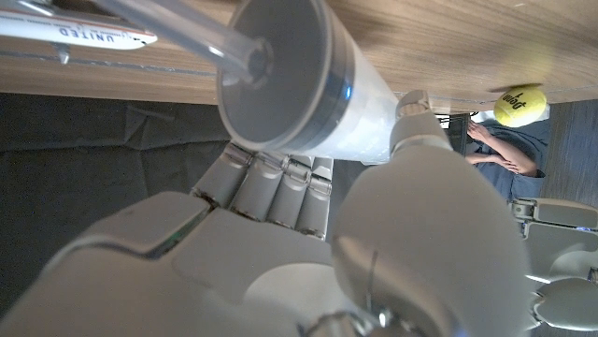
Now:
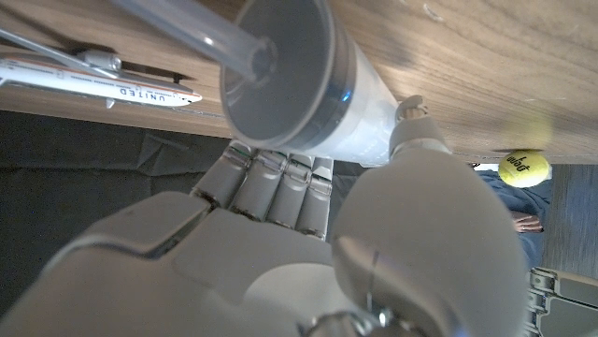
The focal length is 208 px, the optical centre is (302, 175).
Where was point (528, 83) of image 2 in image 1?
out of view
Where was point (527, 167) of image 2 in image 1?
[523, 103]
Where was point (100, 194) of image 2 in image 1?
[92, 172]
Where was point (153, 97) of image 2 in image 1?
[100, 38]
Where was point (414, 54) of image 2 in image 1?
out of view
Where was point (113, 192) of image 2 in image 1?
[105, 169]
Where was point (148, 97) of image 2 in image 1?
[94, 38]
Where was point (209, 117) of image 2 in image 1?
[183, 75]
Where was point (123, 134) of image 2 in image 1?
[104, 108]
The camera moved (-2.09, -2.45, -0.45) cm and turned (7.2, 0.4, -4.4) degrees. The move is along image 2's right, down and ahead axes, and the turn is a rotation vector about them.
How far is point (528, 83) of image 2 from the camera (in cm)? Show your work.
In image 1: out of view, so can't triangulate
Depth by eye ≈ 13.8 cm
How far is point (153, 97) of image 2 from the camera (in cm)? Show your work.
In image 1: (100, 38)
Lens distortion: small, but non-square pixels can throw off triangulation
Depth by eye ≈ 15.7 cm
